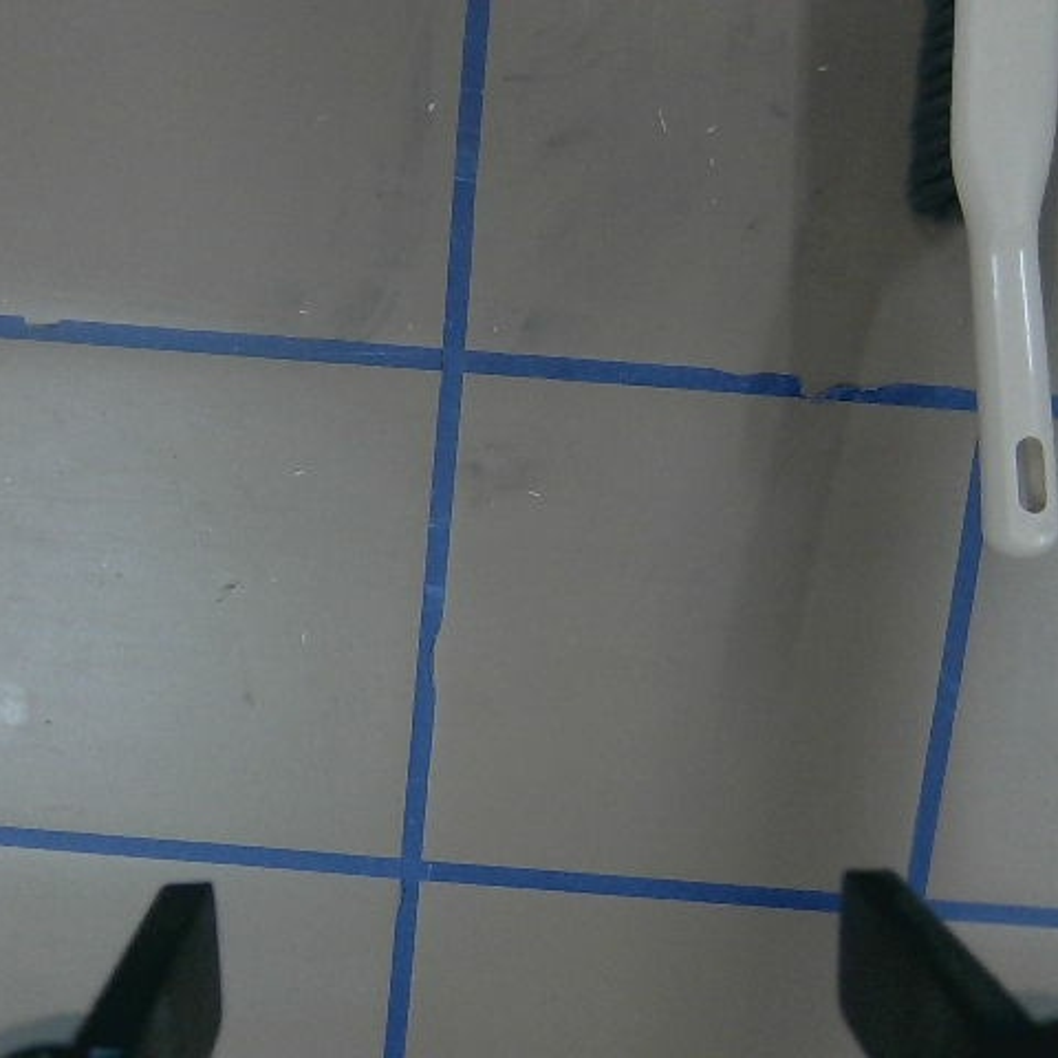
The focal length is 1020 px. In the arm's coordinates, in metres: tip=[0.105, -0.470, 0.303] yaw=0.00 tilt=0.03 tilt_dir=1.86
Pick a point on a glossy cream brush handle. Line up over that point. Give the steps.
Glossy cream brush handle: at (1006, 38)
Where the gripper would land: (483, 608)
Offset right in the image ≈ 0.193 m
Offset up in the image ≈ 0.219 m
Image right, in the arm's axes = (cos(yaw), sin(yaw)) = (cos(0.00), sin(0.00)) = (1.000, 0.000)
Image up, in the arm's axes = (-sin(yaw), cos(yaw)) = (0.000, 1.000)
Move = offset right · image right + offset up · image up = 0.193 · (1.000, 0.000) + 0.219 · (0.000, 1.000) = (0.193, 0.219) m
Target = tip + move = (0.105, -0.470) + (0.193, 0.219) = (0.298, -0.251) m
Length of the move = √(0.193² + 0.219²) = 0.292 m
Lined up before the move (within 0.02 m)? 0.292 ≥ 0.02, so no
